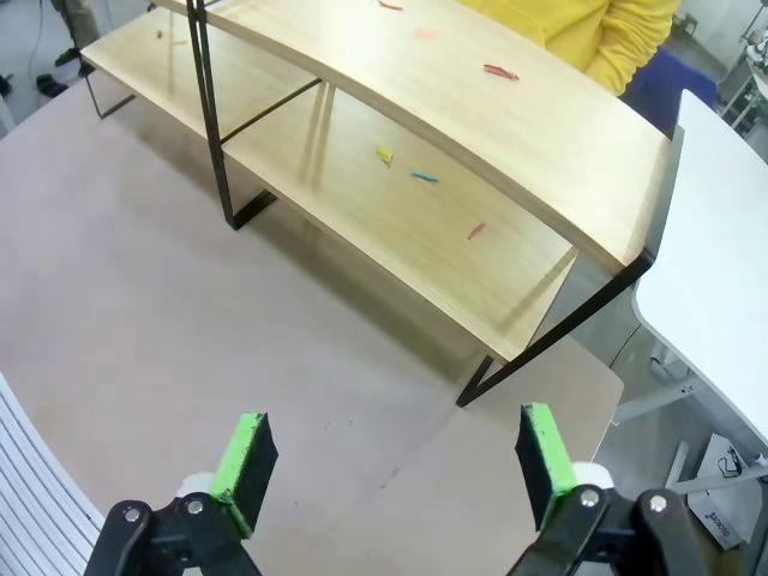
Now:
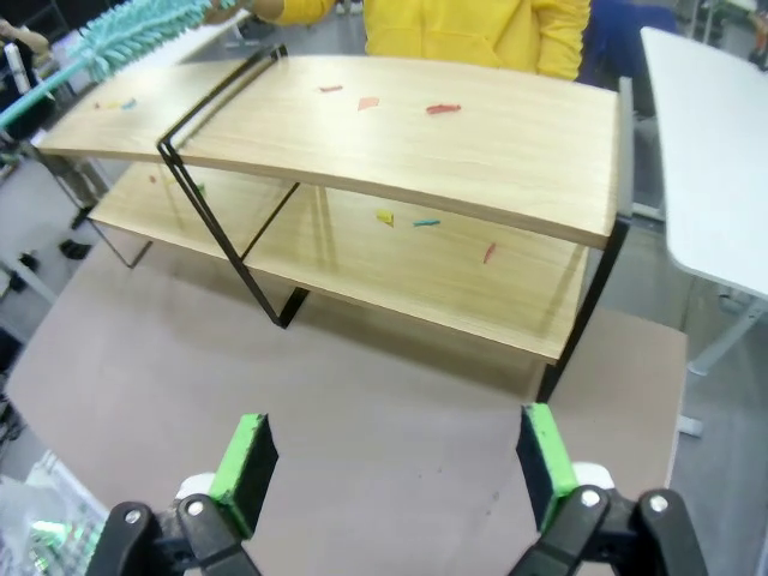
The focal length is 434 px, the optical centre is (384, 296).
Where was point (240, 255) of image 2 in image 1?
[221, 138]
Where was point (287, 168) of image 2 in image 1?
[319, 63]
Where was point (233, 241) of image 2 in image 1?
[219, 121]
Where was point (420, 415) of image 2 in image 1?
[344, 366]
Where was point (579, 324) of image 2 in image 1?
[550, 337]
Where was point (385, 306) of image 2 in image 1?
[355, 244]
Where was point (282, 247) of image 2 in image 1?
[267, 145]
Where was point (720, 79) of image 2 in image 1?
[737, 167]
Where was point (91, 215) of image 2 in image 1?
[83, 51]
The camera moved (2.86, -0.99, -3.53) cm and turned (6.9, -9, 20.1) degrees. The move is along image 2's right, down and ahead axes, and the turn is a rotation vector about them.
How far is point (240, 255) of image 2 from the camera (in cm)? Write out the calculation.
Same point in image 1: (221, 138)
Lens distortion: too large to triangulate
Depth by eye ≈ 54.7 cm
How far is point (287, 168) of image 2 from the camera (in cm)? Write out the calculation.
Same point in image 1: (319, 63)
Lens distortion: too large to triangulate
Depth by eye ≈ 33.6 cm
